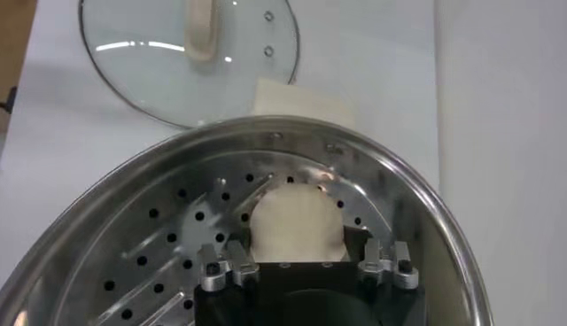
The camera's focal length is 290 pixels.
The baozi at (294, 217) vs the spot at (353, 58): is the first one nearer the camera? Answer yes or no. yes
The spot at (99, 293) vs the spot at (137, 51): is the first one nearer the camera? Answer yes or no. yes
The spot at (107, 50) vs the spot at (387, 131): is the first one nearer the camera? Answer yes or no. yes
i need the depth for the spot at (81, 138)
(Unit: millimeters) A rough figure will do. Leave out the unit. 343
